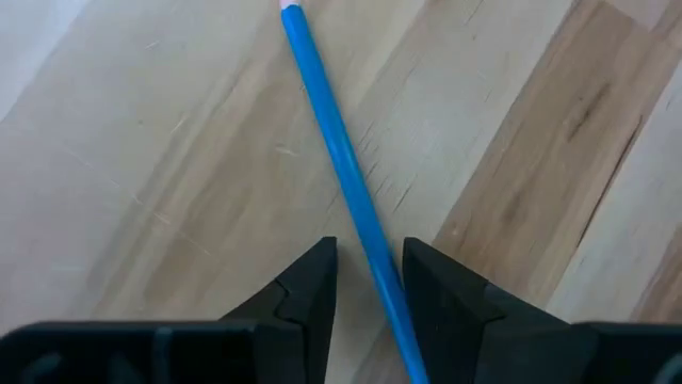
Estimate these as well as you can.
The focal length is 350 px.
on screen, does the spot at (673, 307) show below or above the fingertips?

below

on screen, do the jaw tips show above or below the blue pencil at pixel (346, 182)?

below

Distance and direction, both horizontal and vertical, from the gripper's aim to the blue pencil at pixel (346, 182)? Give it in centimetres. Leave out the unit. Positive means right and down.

-0.9, -2.2

